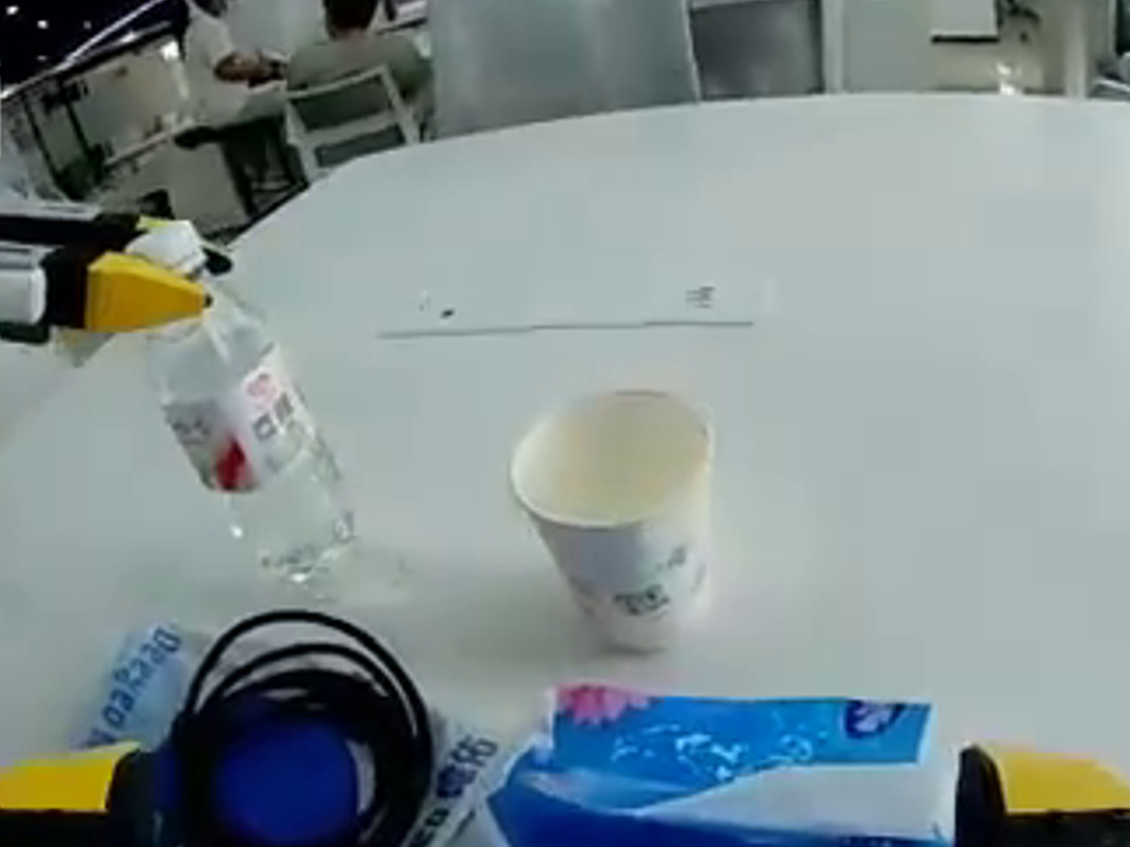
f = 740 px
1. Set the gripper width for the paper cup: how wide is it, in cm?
6.0
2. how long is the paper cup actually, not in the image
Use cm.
9.7
